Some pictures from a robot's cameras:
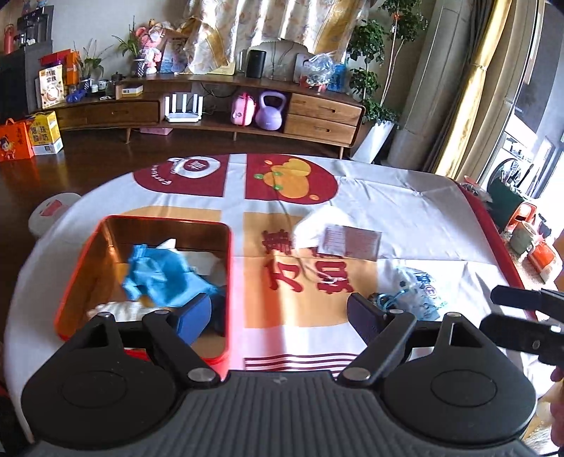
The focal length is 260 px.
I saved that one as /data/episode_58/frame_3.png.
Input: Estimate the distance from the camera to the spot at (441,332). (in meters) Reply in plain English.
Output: It's 0.07 meters away.
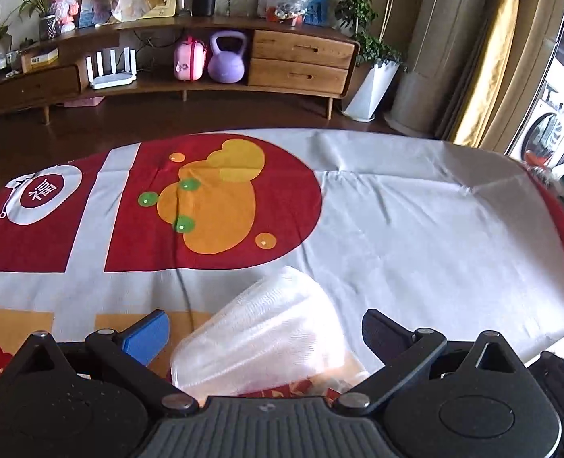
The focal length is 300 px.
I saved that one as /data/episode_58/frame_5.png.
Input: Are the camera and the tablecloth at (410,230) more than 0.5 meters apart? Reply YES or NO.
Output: NO
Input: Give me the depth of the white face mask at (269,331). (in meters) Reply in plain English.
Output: 0.18 meters.
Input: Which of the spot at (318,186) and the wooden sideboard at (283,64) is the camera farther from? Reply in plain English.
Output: The wooden sideboard at (283,64) is the more distant one.
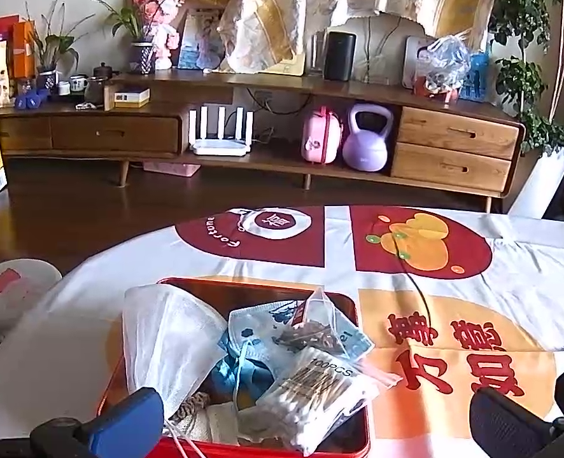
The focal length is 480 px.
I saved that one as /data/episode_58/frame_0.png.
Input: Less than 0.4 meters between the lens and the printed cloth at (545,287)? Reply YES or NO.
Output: NO
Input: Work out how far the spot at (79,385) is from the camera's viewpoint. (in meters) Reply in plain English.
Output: The depth is 0.38 meters.
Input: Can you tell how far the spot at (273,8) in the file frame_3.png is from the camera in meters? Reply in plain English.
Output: Somewhere near 1.26 meters.
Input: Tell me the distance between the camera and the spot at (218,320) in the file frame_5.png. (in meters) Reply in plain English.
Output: About 0.18 meters from the camera.
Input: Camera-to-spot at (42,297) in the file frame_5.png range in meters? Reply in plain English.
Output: I'd say 0.19 meters.
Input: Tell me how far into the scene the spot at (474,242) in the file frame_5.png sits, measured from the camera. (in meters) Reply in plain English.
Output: Maybe 0.33 meters.
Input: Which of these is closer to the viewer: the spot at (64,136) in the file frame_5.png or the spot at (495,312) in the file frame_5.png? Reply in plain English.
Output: Closer: the spot at (495,312) in the file frame_5.png
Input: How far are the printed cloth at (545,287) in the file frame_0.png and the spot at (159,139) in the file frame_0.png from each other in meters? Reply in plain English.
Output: Approximately 1.59 meters.
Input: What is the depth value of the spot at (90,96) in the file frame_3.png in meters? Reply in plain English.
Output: 1.34 meters from the camera.
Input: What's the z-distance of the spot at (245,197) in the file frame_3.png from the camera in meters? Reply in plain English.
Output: 0.49 meters, roughly.
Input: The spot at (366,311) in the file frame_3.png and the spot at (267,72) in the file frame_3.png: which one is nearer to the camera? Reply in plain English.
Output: It's the spot at (366,311) in the file frame_3.png.
